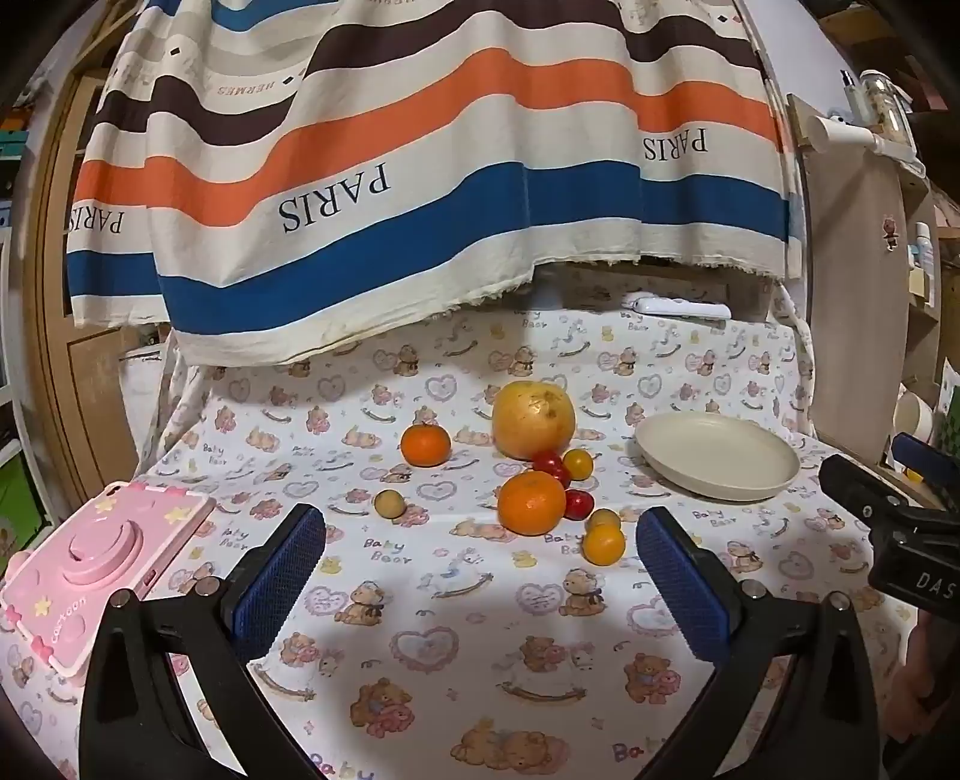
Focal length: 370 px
Input: Image-space vertical direction needed to move the small tangerine @ (x=425, y=444) onto the striped cloth @ (x=420, y=180): up or down? Return JSON.
Output: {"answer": "up"}
Input: To head to the large yellow grapefruit, should the striped cloth @ (x=420, y=180) move down or up in the image? Return JSON.
Output: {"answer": "down"}
Input: In terms of width, is the small tangerine @ (x=425, y=444) larger than 4 cm? Return JSON.
Output: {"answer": true}
Input: Can you tell me if the small tangerine @ (x=425, y=444) is right or left of the yellow cherry tomato @ (x=578, y=464) in this shot? Return JSON.
Output: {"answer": "left"}
